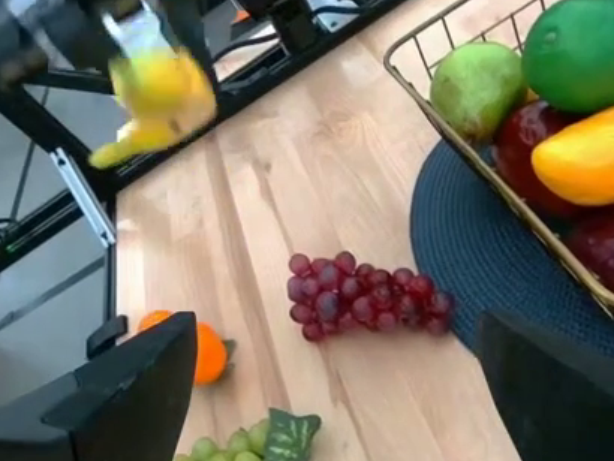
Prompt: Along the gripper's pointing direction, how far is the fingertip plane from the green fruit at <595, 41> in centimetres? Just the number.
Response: 19.2

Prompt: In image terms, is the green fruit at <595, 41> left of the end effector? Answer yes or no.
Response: No

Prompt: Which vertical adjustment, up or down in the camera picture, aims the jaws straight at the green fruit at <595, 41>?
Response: up

